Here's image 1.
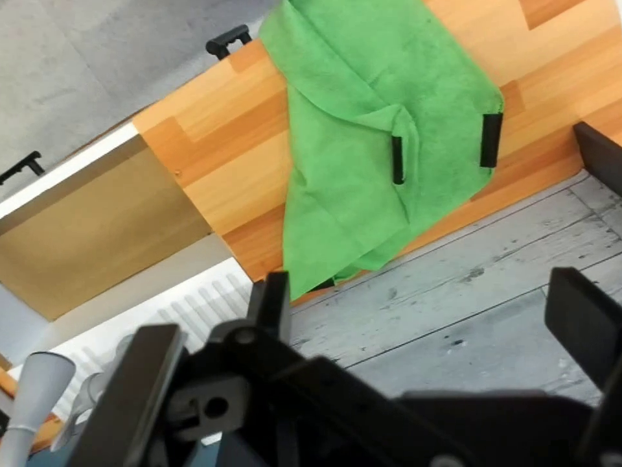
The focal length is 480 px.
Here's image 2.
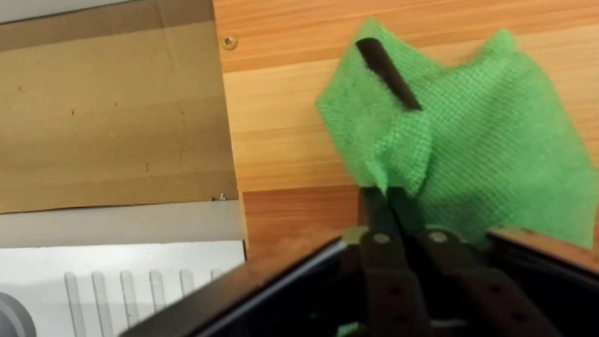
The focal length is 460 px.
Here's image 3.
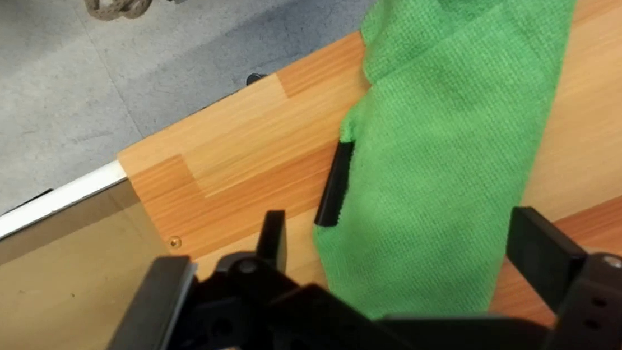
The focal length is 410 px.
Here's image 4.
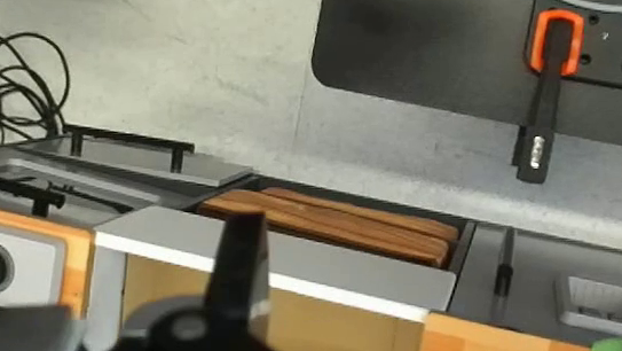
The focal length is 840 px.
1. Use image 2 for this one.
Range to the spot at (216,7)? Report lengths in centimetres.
23.0 cm
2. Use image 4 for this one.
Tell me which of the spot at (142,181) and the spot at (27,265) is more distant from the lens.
the spot at (142,181)
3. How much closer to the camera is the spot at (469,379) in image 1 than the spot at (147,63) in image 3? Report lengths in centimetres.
53.1 cm
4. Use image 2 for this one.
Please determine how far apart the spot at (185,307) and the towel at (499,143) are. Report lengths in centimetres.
12.7 cm
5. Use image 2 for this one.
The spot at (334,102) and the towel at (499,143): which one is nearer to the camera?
the towel at (499,143)
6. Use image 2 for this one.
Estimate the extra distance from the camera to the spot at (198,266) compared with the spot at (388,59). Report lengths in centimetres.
6.2 cm
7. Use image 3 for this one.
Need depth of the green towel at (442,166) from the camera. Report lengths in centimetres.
21.7 cm
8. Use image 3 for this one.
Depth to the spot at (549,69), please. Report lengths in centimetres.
19.5 cm
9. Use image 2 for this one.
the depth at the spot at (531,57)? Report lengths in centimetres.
19.7 cm
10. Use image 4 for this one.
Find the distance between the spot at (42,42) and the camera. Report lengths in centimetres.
151.3 cm
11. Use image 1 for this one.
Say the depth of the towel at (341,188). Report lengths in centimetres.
45.1 cm
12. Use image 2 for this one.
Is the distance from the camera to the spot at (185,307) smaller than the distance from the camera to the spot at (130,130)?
yes
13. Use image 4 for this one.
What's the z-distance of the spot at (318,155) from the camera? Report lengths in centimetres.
139.2 cm
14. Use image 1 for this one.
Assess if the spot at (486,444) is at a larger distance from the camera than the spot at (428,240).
no
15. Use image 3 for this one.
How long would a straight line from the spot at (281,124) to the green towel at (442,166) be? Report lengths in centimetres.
9.1 cm
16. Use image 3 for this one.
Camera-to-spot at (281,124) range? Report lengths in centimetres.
23.2 cm
